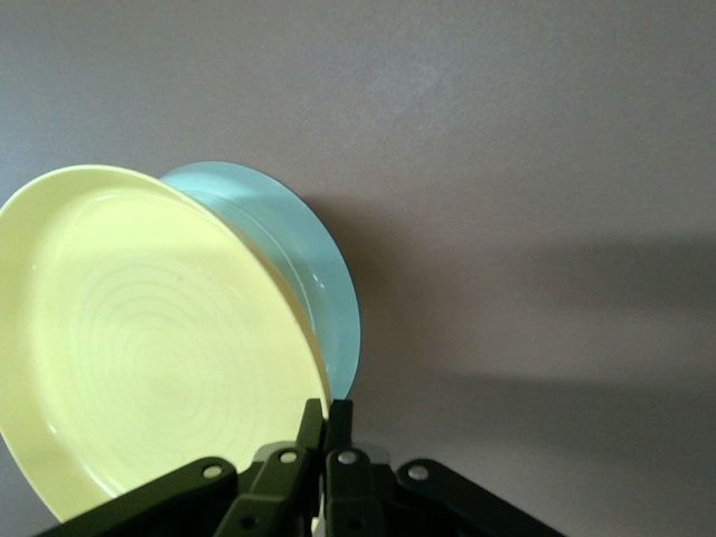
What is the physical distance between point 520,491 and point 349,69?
228mm

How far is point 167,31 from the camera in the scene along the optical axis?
9.46 inches

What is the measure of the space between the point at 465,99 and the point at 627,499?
20.0 cm

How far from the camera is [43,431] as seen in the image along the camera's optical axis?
0.22m

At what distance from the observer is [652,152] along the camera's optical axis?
0.553 feet

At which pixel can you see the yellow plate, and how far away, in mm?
(147, 348), 197 mm

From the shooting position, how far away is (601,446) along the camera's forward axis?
201 mm

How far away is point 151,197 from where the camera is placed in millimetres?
173

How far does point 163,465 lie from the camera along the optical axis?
210 millimetres

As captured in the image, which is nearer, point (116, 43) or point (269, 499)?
point (269, 499)

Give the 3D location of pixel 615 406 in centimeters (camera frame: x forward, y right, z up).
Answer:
(19.4, 11.5, -6.2)

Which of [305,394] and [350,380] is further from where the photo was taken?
[350,380]

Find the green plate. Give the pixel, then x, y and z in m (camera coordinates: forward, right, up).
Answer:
(319, 281), at (0.221, -0.021, -0.006)

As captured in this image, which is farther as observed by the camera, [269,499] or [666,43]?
[666,43]

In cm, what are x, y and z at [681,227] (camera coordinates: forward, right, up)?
(17.0, 12.7, 1.7)

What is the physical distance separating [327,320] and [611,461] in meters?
0.15

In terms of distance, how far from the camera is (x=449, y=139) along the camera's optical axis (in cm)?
19.6

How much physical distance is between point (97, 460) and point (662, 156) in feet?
0.97

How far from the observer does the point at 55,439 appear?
221mm
